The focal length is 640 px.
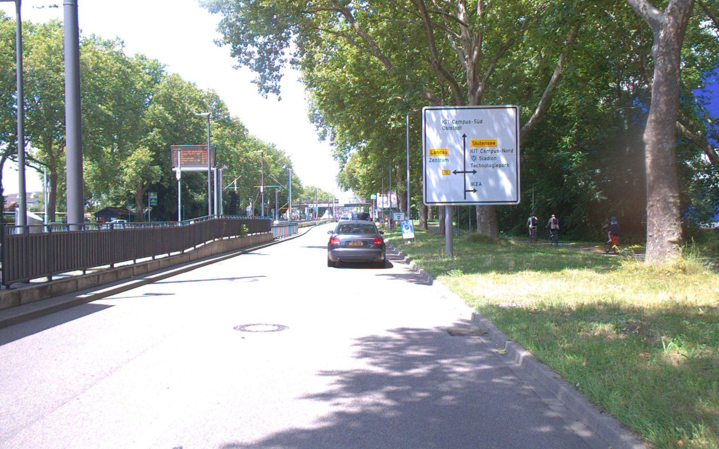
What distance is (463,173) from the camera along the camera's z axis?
71.7 ft

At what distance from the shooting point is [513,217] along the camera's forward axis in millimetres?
64044

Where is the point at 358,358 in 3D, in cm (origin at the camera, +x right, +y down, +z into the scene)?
(-1, 145, 733)

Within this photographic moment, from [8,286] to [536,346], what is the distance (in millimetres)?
7835

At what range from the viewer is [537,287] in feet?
38.8

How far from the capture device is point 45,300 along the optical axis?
10.7 metres

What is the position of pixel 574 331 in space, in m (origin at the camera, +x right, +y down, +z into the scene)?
(2.55, 1.21, 7.57)

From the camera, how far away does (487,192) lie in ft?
71.6

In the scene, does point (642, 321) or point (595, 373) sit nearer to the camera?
point (595, 373)

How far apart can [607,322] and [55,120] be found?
5050 cm

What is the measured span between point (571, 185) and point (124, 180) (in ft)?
183

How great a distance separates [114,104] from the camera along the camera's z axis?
61368 mm

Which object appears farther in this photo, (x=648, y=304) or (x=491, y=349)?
(x=648, y=304)

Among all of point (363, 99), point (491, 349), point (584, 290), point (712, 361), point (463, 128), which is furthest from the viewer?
point (363, 99)

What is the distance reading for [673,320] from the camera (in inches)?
306

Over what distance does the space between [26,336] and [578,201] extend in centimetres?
3962

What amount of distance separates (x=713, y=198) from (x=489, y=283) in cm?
1890

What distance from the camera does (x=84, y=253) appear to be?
12.6 metres

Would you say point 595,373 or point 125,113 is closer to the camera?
point 595,373

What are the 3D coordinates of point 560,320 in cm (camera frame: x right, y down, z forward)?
(259, 118, 822)

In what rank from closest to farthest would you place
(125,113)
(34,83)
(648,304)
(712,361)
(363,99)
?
(712,361)
(648,304)
(363,99)
(34,83)
(125,113)

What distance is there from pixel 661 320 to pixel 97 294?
9443 millimetres

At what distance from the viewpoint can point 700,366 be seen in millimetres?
5527
